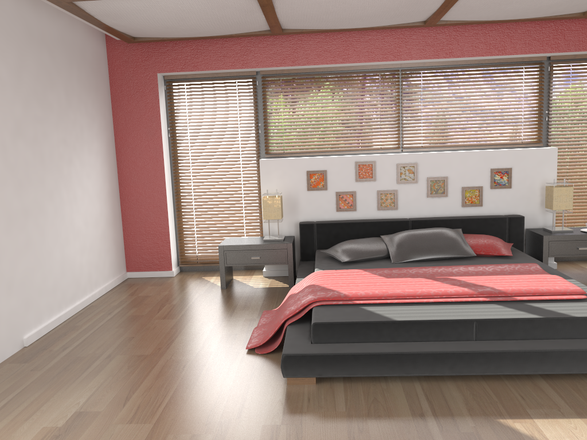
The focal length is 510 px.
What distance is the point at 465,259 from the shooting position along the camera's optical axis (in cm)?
431

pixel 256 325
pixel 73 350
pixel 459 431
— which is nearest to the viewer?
pixel 459 431

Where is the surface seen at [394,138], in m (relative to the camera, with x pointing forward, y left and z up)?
(5.31, -1.06, 0.85)

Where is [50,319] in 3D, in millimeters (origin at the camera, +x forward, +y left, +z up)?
(3915, 1870, -766)

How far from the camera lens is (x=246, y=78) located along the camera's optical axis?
17.2ft

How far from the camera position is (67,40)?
4320mm

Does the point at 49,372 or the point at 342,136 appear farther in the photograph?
the point at 342,136

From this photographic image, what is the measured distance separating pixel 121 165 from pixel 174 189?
590 millimetres

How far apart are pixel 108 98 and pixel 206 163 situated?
3.83 ft

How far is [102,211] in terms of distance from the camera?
4892 millimetres

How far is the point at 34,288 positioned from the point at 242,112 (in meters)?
2.66

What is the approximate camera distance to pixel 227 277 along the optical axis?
16.1 ft

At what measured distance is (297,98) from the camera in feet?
17.4

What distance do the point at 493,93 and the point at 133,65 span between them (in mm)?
3669

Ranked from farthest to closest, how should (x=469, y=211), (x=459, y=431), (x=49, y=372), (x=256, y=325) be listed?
(x=469, y=211)
(x=256, y=325)
(x=49, y=372)
(x=459, y=431)

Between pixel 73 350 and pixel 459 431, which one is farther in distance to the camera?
pixel 73 350

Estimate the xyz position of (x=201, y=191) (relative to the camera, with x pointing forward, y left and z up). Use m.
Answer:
(5.45, 0.99, 0.31)

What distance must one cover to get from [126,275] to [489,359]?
3884mm

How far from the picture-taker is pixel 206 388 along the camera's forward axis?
9.29 feet

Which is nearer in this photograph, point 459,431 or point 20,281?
point 459,431

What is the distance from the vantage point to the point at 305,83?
205 inches

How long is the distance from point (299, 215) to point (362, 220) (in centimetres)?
63

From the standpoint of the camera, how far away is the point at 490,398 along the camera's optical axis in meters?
2.59
